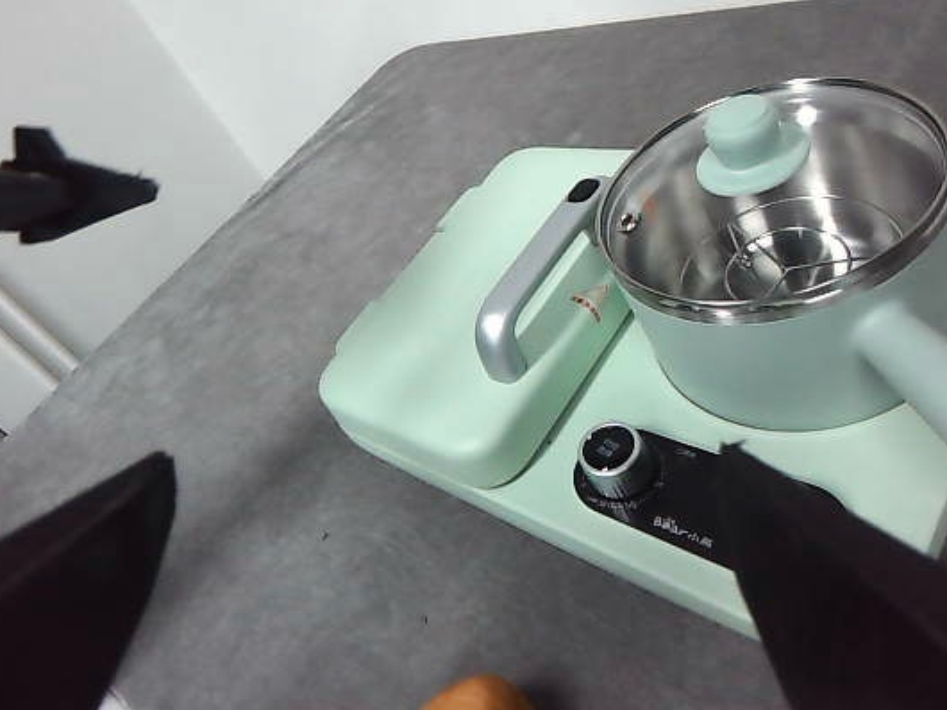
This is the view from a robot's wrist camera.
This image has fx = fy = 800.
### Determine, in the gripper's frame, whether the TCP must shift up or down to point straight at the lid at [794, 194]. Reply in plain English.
For pointing at the lid at [794, 194], the required vertical shift in the gripper's frame is down.

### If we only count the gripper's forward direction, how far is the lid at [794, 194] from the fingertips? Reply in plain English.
To be level with the lid at [794, 194], the gripper must still advance 24.8 centimeters.

